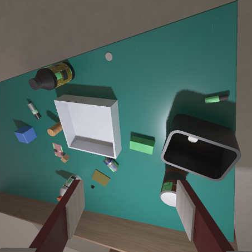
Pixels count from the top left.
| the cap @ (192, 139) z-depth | 0.48 m |
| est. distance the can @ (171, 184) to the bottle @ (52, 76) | 0.47 m |
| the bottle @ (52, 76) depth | 0.44 m |
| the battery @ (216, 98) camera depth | 0.40 m |
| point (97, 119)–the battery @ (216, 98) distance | 0.38 m |
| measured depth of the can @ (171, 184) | 0.51 m |
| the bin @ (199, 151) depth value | 0.50 m |
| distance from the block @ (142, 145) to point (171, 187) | 0.16 m |
